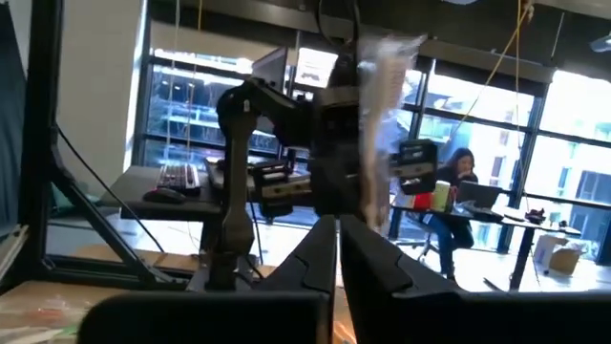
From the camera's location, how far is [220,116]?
0.62m

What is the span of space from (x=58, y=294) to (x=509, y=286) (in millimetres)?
3512

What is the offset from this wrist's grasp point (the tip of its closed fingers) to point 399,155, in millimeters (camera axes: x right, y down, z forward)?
(77, -35, 201)

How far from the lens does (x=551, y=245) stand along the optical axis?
366.1 centimetres

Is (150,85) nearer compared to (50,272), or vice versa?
(50,272)

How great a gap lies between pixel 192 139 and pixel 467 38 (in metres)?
3.25

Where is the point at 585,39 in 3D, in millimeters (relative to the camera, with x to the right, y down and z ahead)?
(3040, -1464, 3402)

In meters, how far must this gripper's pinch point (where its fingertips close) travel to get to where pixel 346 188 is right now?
0.16

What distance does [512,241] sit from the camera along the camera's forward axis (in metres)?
3.71

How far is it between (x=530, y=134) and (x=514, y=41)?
1.11 meters

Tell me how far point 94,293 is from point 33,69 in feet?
1.35

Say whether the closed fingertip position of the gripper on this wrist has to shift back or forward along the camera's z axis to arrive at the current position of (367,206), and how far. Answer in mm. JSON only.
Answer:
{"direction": "forward", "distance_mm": 138}

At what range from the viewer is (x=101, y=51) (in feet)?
10.00

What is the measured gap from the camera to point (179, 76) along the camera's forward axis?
11.184 ft

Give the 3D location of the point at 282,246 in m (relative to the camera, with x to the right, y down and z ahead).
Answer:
(-0.318, 0.792, 3.284)

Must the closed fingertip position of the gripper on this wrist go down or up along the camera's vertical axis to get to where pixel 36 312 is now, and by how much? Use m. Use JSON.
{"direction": "down", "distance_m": 0.209}

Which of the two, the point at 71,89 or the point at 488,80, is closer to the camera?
the point at 71,89

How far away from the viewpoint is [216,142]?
3591 mm

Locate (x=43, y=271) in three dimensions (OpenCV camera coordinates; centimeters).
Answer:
(-51.6, 19.3, 58.6)

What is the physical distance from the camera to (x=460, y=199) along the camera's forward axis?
262.9cm

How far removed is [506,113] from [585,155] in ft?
3.98

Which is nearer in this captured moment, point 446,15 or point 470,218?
point 470,218

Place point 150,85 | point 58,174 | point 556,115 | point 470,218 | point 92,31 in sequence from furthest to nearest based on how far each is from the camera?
point 556,115 > point 150,85 > point 92,31 > point 470,218 > point 58,174

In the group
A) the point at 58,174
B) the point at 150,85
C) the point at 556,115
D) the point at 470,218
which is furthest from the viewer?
the point at 556,115

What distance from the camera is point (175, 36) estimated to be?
3.28 m

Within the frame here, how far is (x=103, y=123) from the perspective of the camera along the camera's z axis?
3194mm

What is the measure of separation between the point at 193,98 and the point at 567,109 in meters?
4.43
